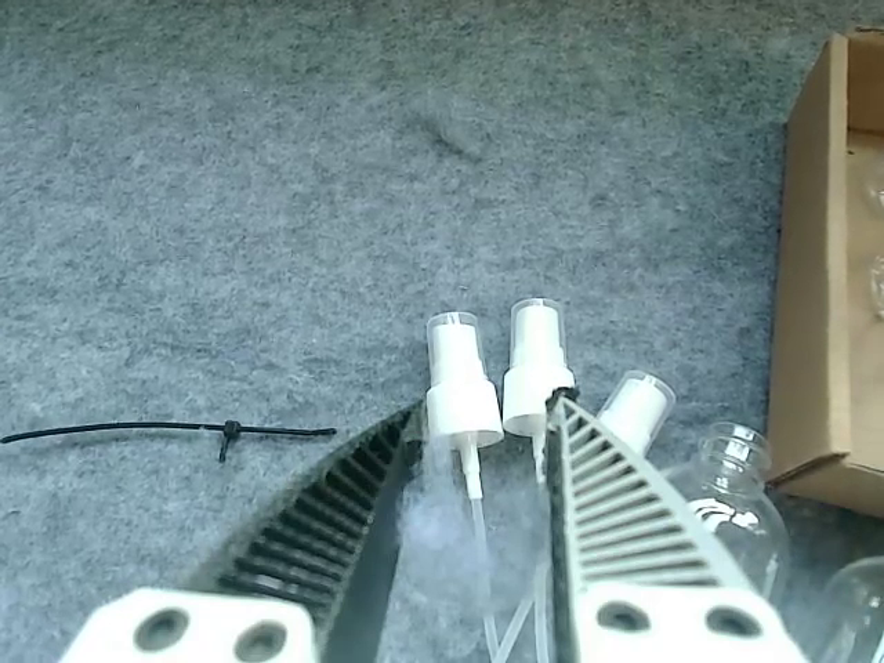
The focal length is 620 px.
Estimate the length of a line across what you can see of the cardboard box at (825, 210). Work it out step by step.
Physical span: about 15.3 cm
Edge pixels: (825, 44), (825, 502)
Apparent span = 502 - 44 = 458 px
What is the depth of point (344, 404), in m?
0.209
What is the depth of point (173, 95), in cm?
27.1
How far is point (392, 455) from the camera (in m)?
0.120
